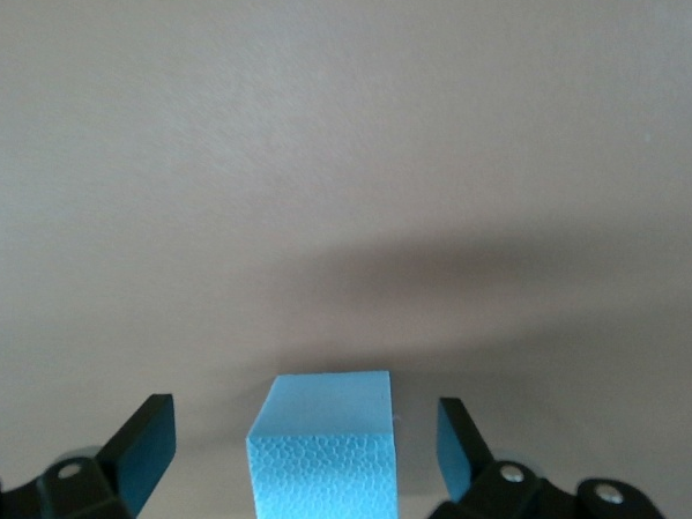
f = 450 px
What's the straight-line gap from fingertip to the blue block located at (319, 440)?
1.7 cm
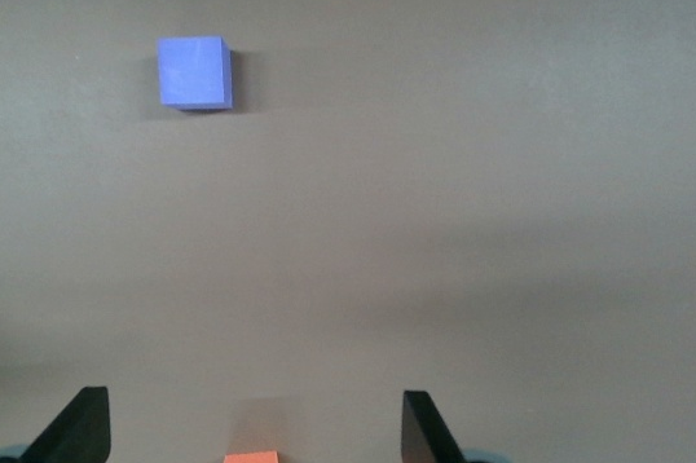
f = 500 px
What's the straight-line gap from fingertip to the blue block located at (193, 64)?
36.8 cm
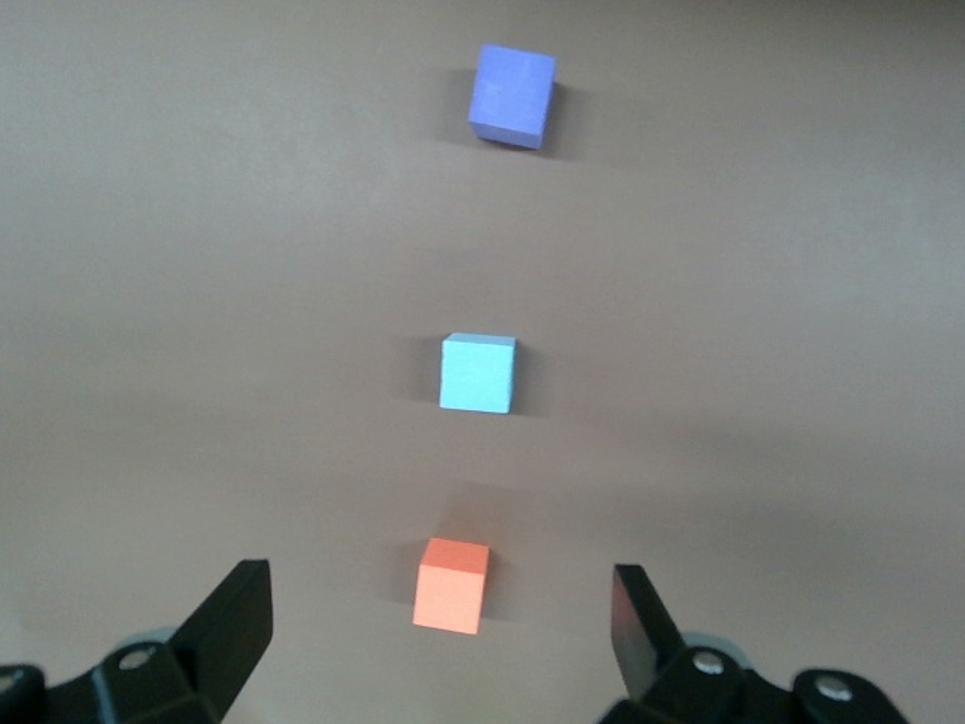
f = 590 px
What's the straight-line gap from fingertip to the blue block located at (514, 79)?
41.6 cm
